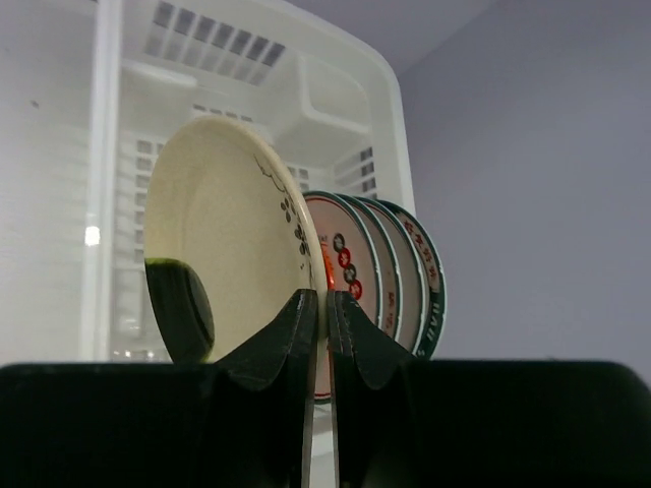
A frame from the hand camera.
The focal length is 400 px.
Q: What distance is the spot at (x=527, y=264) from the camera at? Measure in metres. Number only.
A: 0.443
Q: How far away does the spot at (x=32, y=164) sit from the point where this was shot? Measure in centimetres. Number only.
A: 37.1
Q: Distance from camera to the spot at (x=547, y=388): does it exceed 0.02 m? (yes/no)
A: Yes.
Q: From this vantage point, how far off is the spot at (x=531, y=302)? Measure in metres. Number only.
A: 0.435
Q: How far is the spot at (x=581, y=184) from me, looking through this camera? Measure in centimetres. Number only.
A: 40.4
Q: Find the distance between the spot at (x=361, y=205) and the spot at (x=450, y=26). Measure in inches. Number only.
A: 13.9
